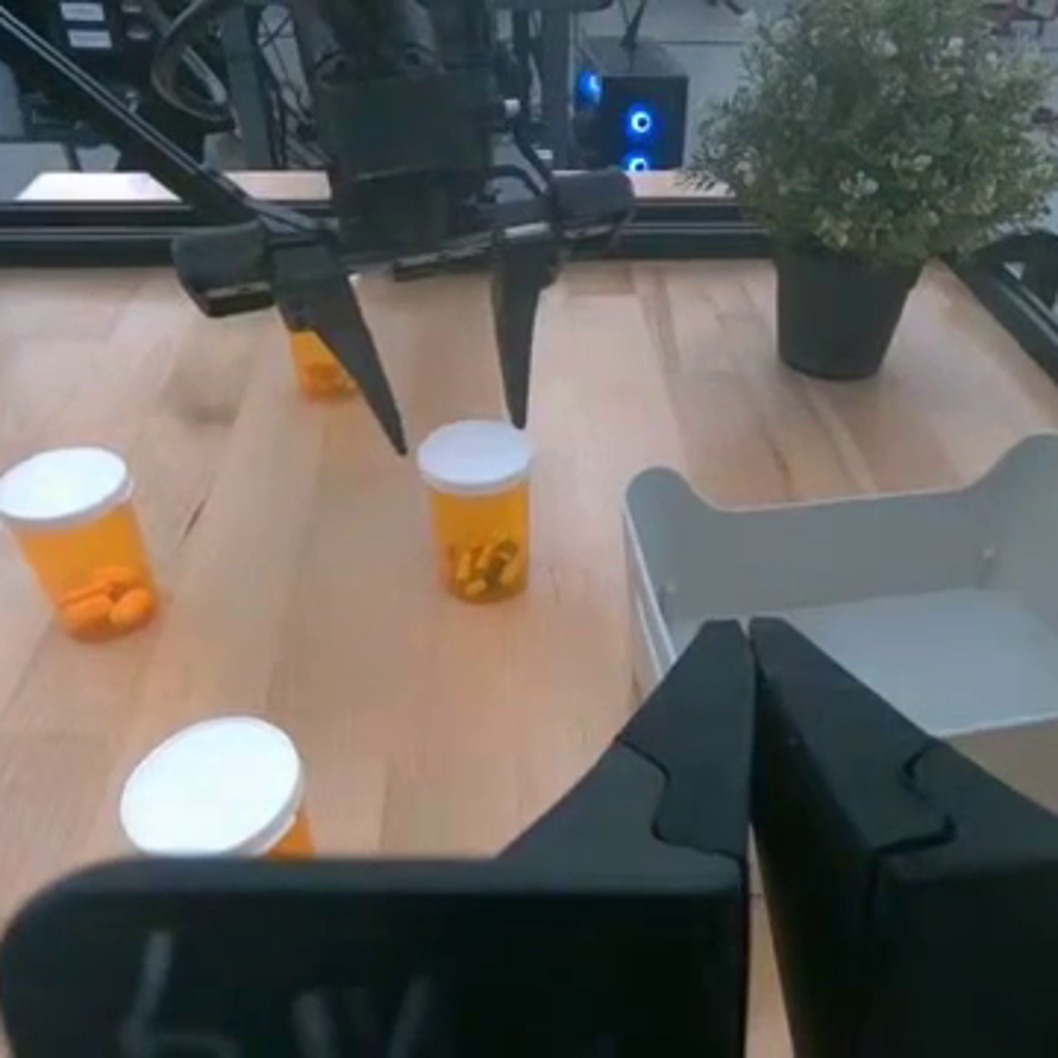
In the picture, would the white cap near (216, 789) be moved right or left to get to the pill bottle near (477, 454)?
Answer: right
The tray near (959, 589) stays put; if you carried the pill bottle there, would you move it right or left across the image?
Answer: right
To end up at the white cap near (216, 789), does the pill bottle have to move farther from the camera or closer to it?
Answer: closer
For the tray near (959, 589) to reach the white cap near (216, 789), which depth direction relative to the camera is needed: farther or closer?
Answer: closer
Considering only width, is the pill bottle too wide to pass between fingers opened to 90 mm? (yes/no)
Answer: no
To land on the tray near (959, 589), should the white cap near (216, 789) move up or down on screen?
Answer: up
Considering only the image's vertical axis, to reach the pill bottle, which way does the white cap near (216, 789) need to move?
Answer: up
